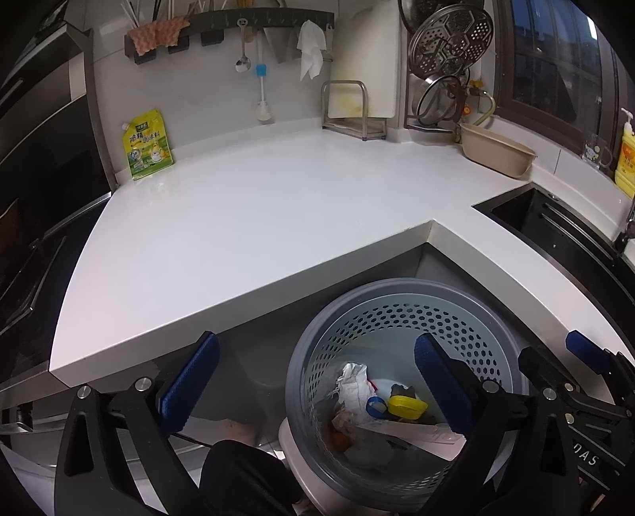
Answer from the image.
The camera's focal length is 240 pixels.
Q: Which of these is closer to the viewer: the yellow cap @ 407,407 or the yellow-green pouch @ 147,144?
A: The yellow cap.
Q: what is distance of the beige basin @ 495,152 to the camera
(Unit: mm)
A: 422 millimeters.
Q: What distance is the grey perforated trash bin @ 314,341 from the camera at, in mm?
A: 244 millimeters.
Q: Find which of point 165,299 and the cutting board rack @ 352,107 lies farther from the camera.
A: The cutting board rack @ 352,107.
